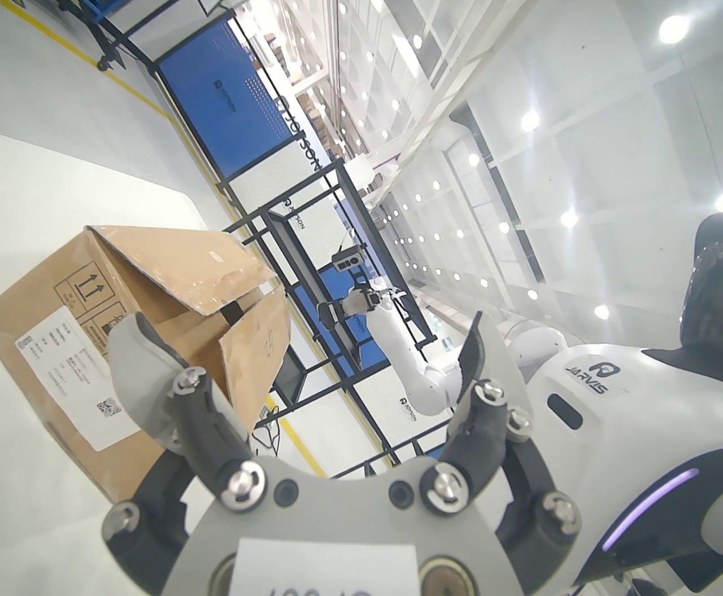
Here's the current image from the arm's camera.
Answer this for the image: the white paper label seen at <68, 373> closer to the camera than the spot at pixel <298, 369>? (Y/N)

Y

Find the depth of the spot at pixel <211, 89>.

276.3 centimetres

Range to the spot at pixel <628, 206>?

335.4 centimetres

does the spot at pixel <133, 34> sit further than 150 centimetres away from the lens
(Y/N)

Y

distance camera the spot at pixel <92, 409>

24.1 centimetres

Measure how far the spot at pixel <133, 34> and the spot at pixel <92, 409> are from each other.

374.6 centimetres

